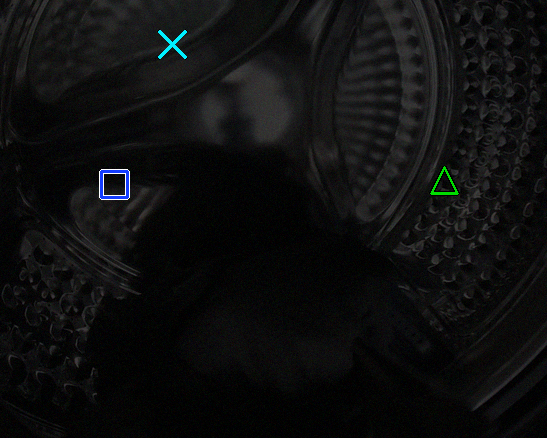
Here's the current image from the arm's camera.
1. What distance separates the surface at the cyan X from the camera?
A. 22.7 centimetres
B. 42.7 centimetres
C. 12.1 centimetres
C
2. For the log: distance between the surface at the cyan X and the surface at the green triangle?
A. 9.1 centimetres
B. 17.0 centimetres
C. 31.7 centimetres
C
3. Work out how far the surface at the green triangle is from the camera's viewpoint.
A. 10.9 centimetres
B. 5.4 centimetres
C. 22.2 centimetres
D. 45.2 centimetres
C
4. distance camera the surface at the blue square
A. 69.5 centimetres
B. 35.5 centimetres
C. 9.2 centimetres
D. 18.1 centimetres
D
